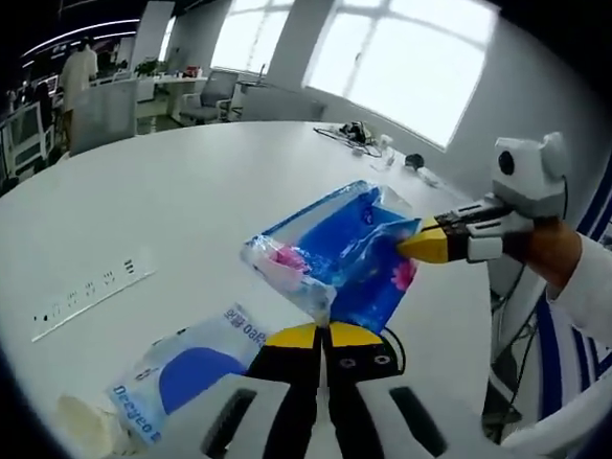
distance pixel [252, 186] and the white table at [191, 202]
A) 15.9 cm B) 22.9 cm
A

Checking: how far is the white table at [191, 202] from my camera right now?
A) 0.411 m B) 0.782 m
A

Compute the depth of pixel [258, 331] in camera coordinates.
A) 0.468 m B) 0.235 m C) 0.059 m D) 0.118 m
B

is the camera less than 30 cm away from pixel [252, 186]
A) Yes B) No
B

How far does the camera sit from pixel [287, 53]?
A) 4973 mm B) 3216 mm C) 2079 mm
C

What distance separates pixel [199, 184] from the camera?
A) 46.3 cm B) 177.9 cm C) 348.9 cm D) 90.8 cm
A

